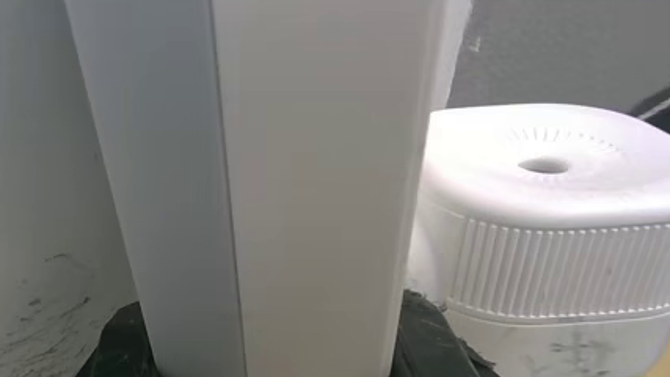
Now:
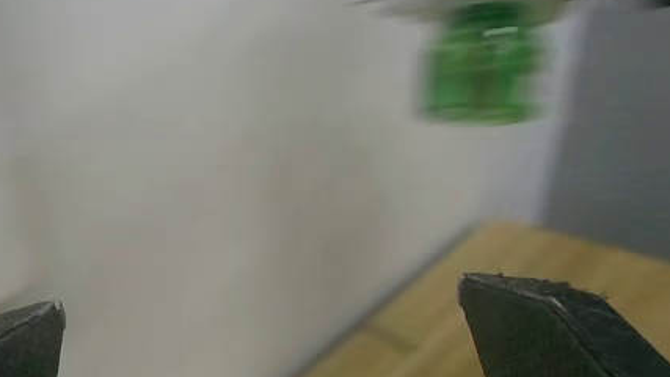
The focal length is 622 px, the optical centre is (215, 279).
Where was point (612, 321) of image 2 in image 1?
on the gripper
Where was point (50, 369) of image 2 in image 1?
on the gripper
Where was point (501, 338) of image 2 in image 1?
on the gripper
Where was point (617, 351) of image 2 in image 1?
on the gripper
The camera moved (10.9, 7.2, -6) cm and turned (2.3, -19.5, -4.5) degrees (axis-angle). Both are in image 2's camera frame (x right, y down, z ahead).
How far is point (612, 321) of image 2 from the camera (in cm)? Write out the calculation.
Same point in image 1: it moves with the camera, so can't triangulate
Depth ≈ 7.6 cm
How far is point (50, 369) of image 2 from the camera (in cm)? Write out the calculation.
Same point in image 1: it moves with the camera, so can't triangulate
Depth ≈ 9.9 cm
